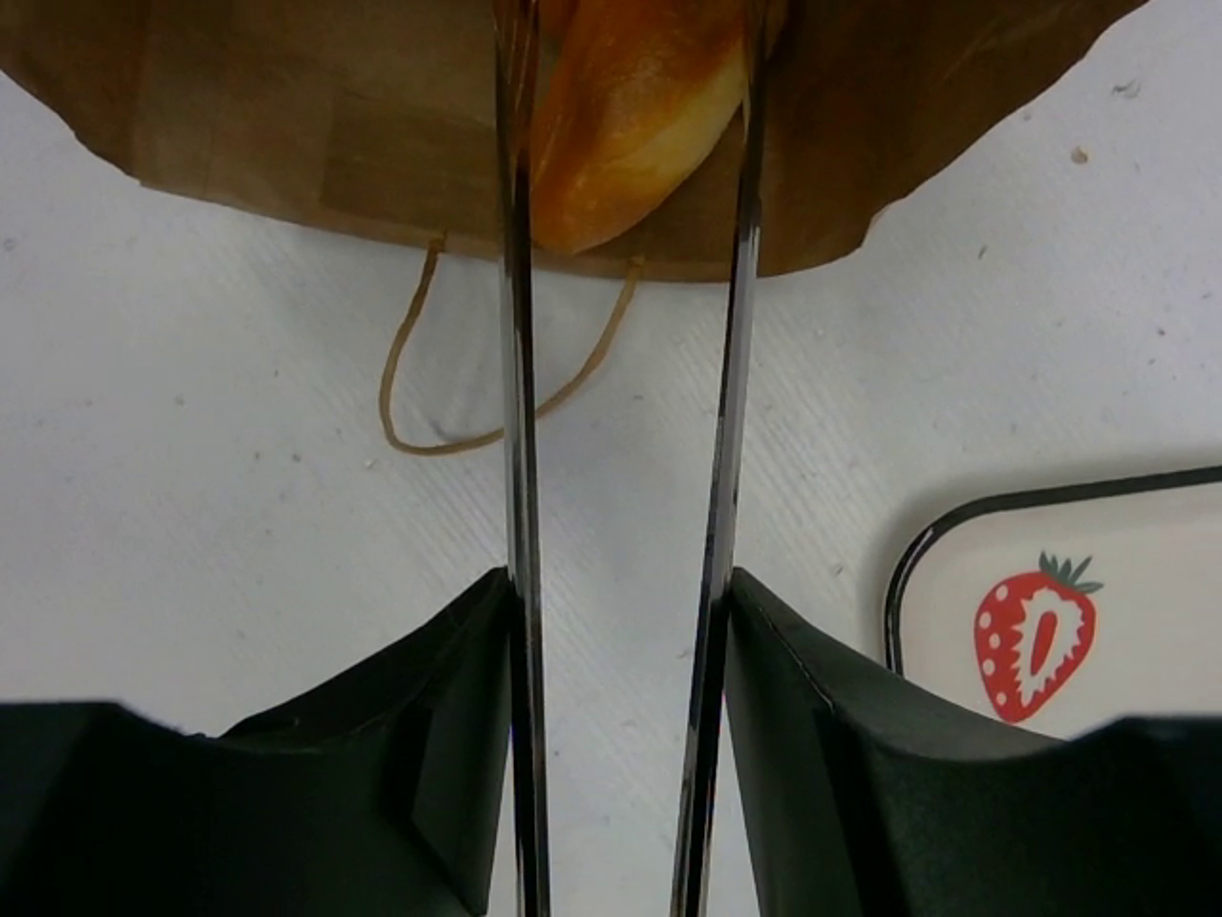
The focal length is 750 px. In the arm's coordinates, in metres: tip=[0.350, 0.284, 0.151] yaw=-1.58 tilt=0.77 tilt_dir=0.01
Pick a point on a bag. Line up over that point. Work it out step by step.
Bag: at (289, 115)
Spot straight below the gripper: (629, 479)
Offset right in the picture ≈ -0.120 m
Offset up in the picture ≈ 0.131 m
Picture right, in the arm's axes = (cos(yaw), sin(yaw)) = (cos(-1.58), sin(-1.58)) = (-0.009, -1.000)
Picture up, in the arm's axes = (-sin(yaw), cos(yaw)) = (1.000, -0.009)
Move = offset right × picture right + offset up × picture up = -0.120 × (-0.009, -1.000) + 0.131 × (1.000, -0.009) = (0.132, 0.119) m
Goal = tip + move = (0.350, 0.284) + (0.132, 0.119) = (0.482, 0.403) m
Distance to move = √(0.132² + 0.119²) = 0.178 m
Lined up to begin with (within 0.02 m)? 0.178 ≥ 0.02, so no
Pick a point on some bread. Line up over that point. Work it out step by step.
Bread: at (631, 115)
Spot straight below the gripper: (629, 479)
Offset right in the picture ≈ 0.001 m
Offset up in the picture ≈ 0.112 m
Picture right, in the arm's axes = (cos(yaw), sin(yaw)) = (cos(-1.58), sin(-1.58)) = (-0.009, -1.000)
Picture up, in the arm's axes = (-sin(yaw), cos(yaw)) = (1.000, -0.009)
Move = offset right × picture right + offset up × picture up = 0.001 × (-0.009, -1.000) + 0.112 × (1.000, -0.009) = (0.112, -0.002) m
Goal = tip + move = (0.350, 0.284) + (0.112, -0.002) = (0.462, 0.282) m
Distance to move = √(0.112² + (-0.002)²) = 0.112 m
Lined up to begin with (within 0.02 m)? 0.112 ≥ 0.02, so no
